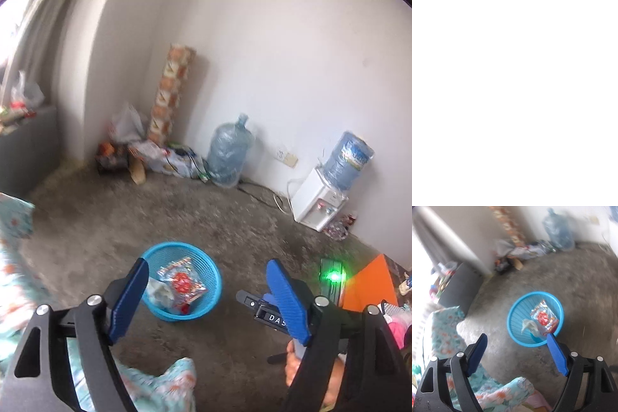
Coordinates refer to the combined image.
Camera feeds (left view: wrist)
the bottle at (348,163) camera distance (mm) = 977
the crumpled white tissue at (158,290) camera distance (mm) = 565
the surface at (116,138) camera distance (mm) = 1116
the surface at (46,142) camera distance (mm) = 755
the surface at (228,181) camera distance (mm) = 1306
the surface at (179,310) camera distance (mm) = 583
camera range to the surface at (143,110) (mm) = 1352
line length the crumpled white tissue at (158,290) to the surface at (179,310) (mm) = 106
